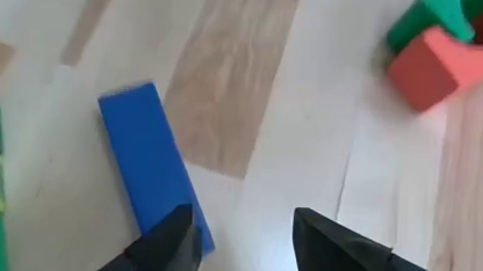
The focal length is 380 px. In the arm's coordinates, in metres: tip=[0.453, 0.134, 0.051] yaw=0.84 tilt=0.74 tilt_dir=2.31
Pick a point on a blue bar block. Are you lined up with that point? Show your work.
Blue bar block: at (153, 165)
Spot straight below the gripper: (226, 246)
Error right in the picture ≈ -0.030 m
Error up in the picture ≈ 0.029 m
Picture right, in the arm's axes = (cos(yaw), sin(yaw)) = (cos(0.84), sin(0.84)) = (0.667, 0.745)
Picture up, in the arm's axes = (-sin(yaw), cos(yaw)) = (-0.745, 0.667)
Move = error right × picture right + error up × picture up = -0.030 × (0.667, 0.745) + 0.029 × (-0.745, 0.667) = (-0.042, -0.003) m
Goal = tip + move = (0.453, 0.134) + (-0.042, -0.003) = (0.411, 0.131) m
Distance to move = √((-0.042)² + (-0.003)²) = 0.042 m
Lined up (within 0.02 m)? 0.042 ≥ 0.02, so no
